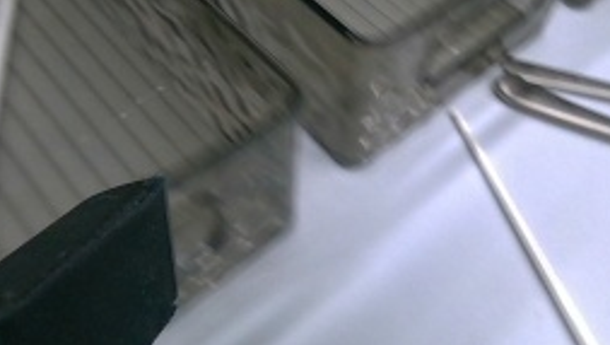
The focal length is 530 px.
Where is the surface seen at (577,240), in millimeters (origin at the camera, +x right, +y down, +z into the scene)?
(118, 30, 213)

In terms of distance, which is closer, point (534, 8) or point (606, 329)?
point (606, 329)

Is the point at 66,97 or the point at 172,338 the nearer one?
the point at 172,338

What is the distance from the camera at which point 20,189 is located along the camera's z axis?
0.738 feet

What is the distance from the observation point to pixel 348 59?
17.5 cm

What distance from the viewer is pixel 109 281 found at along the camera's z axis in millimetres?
75

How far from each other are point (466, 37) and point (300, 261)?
0.383ft

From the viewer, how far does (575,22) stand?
283 millimetres

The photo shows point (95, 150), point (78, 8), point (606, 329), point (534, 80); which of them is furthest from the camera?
point (78, 8)

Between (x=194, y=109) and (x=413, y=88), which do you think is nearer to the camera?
(x=413, y=88)

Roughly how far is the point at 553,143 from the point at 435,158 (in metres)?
0.061

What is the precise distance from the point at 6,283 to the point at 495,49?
0.233 m

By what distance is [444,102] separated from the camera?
0.247m

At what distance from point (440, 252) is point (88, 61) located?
0.183 meters

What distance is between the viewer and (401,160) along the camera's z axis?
0.766 feet

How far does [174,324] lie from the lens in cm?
19.8

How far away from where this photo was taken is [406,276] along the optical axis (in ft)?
0.675

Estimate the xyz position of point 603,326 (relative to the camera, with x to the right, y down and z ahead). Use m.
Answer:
(0.119, 0.062, 0.193)

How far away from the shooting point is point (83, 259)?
2.75 inches

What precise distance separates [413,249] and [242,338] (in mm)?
74

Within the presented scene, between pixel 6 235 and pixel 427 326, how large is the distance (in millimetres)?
163

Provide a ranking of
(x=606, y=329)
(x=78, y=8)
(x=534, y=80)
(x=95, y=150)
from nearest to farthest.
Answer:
(x=606, y=329) < (x=95, y=150) < (x=534, y=80) < (x=78, y=8)

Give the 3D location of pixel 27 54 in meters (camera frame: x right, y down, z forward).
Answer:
(-0.127, -0.055, 0.262)
